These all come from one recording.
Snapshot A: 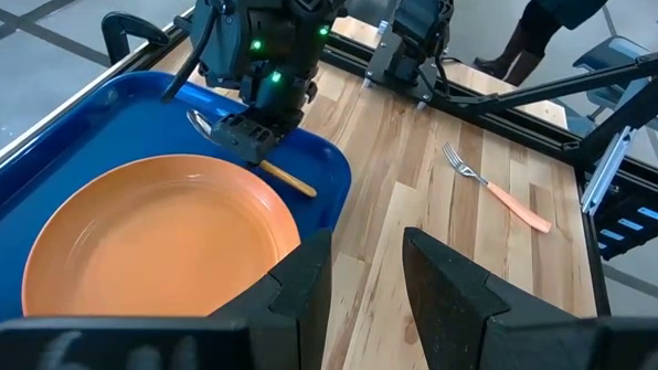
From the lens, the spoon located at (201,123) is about 46.0 cm away.
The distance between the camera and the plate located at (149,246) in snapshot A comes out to 38.8 cm.
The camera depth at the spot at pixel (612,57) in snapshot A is 159.5 cm.
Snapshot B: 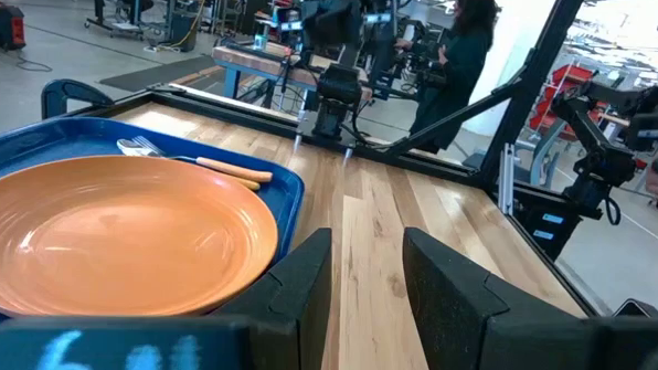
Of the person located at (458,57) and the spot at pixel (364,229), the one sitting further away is the person located at (458,57).
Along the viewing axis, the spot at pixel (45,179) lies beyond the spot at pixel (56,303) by 9.3 cm.
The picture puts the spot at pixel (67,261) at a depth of 29.8 cm.
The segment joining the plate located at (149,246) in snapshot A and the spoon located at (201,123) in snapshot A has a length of 16.5 cm.
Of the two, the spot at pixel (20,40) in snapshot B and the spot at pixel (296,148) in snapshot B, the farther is the spot at pixel (20,40) in snapshot B.
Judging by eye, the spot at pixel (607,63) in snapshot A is 162.8 cm from the camera.
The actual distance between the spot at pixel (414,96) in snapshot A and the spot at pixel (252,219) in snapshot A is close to 37.8 cm.
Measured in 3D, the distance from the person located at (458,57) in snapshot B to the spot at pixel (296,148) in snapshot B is 158.1 cm.
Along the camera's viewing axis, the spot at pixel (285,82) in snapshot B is 176.5 cm out.
